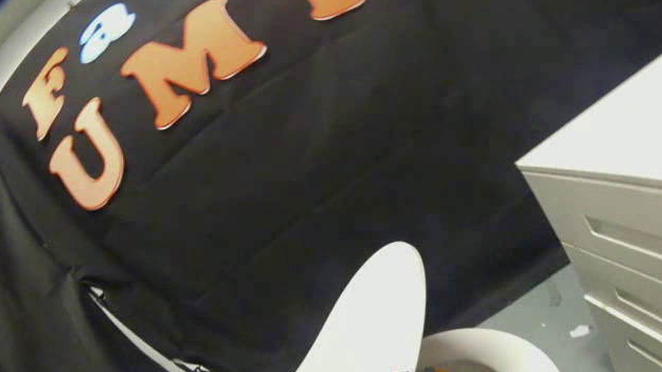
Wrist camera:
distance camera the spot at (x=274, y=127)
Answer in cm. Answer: Maybe 78.3 cm.
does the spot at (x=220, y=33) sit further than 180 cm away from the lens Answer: No.
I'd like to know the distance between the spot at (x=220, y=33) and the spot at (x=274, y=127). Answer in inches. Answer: I get 12.9 in.
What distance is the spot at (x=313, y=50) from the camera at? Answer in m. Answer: It's roughly 0.745 m from the lens.
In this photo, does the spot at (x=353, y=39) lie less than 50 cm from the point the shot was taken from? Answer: No.
